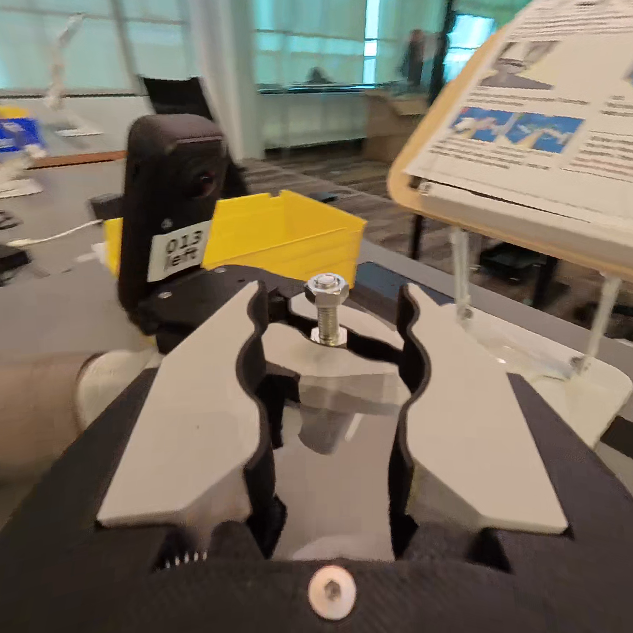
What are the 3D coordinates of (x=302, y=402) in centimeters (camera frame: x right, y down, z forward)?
(-0.5, 3.6, 16.3)

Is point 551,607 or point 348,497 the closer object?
point 551,607

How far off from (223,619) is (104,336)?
1.636 feet

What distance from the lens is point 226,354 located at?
0.097m

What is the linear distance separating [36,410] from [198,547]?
0.772 ft

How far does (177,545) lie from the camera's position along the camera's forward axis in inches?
2.45

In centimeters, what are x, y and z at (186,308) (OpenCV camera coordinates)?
(-6.3, -0.4, 19.5)

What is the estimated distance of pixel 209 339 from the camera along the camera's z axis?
10.3 cm

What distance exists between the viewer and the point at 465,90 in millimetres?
414

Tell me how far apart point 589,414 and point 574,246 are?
0.171 meters

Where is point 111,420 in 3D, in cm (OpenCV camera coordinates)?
(-4.1, 2.1, 8.0)

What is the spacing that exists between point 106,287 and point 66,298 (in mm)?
53

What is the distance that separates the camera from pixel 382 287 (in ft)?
1.920

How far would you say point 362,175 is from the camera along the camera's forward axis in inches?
177.84

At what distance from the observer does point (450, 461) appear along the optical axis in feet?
0.228

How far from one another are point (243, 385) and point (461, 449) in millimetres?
49

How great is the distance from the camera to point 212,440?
7.5 cm

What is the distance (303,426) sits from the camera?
0.186m

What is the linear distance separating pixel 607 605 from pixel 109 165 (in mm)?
1906
